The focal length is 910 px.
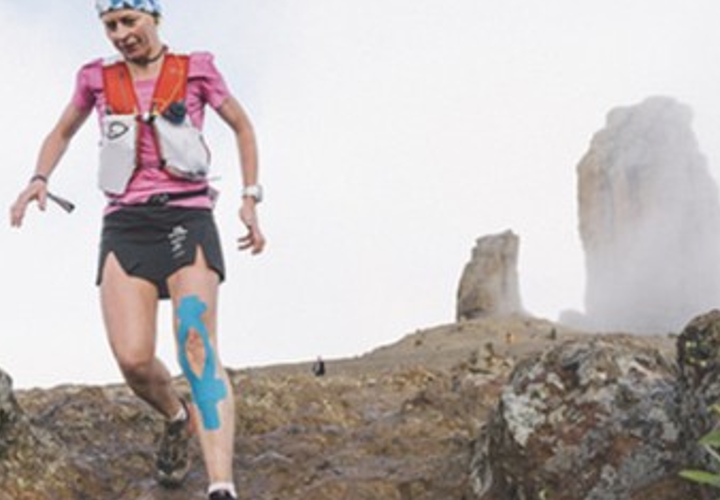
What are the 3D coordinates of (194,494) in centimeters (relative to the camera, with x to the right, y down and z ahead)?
(-86, 128, 476)

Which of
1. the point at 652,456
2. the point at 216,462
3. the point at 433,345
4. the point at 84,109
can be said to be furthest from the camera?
the point at 433,345

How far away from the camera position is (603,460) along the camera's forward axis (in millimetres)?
3203

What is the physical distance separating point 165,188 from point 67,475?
1635 mm

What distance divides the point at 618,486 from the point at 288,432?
2.88 metres

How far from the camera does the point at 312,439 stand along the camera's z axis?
544 centimetres

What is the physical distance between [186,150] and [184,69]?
0.50 metres

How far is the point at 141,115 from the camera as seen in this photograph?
4.72 meters

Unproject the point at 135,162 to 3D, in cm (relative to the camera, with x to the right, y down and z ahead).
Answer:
(-115, -45, 469)

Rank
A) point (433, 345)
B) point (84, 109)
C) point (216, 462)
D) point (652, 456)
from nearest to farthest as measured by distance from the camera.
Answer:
point (652, 456) → point (216, 462) → point (84, 109) → point (433, 345)

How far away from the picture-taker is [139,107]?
15.6 ft

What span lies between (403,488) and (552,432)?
1169 millimetres

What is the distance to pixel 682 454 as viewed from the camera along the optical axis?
3.13 meters

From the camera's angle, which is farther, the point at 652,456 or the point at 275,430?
the point at 275,430

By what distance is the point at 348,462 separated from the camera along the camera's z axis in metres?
4.90

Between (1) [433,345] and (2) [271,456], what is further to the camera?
(1) [433,345]

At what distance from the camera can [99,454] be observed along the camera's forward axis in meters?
5.43

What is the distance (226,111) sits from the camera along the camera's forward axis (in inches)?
194

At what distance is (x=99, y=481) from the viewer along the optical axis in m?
5.01

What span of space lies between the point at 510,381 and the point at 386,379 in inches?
166

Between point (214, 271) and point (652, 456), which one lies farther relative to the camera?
point (214, 271)

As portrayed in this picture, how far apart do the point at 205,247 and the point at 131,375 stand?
745mm

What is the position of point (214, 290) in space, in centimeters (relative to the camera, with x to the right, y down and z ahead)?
(-74, 21, 464)
